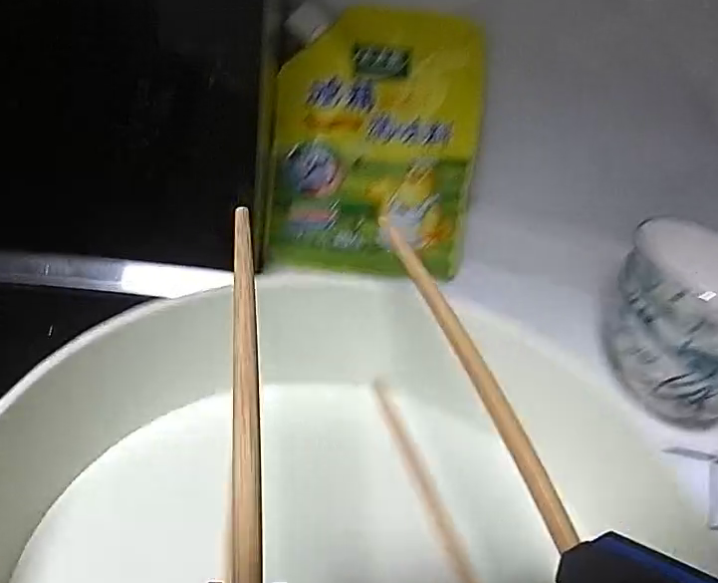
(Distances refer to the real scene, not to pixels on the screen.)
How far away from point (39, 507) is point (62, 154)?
0.205m

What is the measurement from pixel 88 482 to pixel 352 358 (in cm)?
13.0

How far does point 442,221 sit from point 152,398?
223mm

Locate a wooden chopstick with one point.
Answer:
[245, 400]

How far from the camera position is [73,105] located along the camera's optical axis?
297mm

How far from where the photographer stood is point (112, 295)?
1.155 feet

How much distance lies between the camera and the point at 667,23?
1.072 feet

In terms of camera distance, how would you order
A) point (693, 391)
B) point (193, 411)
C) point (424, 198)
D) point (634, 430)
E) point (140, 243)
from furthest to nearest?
point (424, 198) > point (140, 243) > point (693, 391) > point (193, 411) > point (634, 430)

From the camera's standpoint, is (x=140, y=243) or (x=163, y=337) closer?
(x=163, y=337)

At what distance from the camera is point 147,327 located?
0.232 metres

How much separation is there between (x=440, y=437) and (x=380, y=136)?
0.188 meters

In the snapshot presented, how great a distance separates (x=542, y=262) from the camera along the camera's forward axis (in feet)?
1.417

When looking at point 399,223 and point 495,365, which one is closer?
point 495,365

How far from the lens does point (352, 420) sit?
0.903 feet

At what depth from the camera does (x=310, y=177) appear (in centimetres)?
37.4

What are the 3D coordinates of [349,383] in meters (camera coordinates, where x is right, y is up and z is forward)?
(-0.005, -0.043, 0.288)

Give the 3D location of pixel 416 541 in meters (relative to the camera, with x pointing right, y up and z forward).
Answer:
(0.026, -0.100, 0.233)

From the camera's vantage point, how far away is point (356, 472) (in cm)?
25.4
